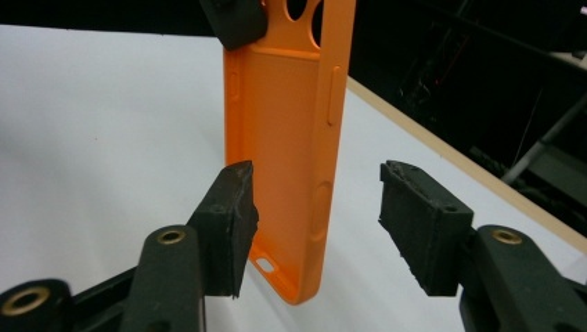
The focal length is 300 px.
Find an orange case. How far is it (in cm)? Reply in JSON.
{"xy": [284, 72], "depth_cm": 13.1}
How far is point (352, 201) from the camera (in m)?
0.29
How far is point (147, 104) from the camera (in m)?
0.33
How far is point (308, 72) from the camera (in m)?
0.12
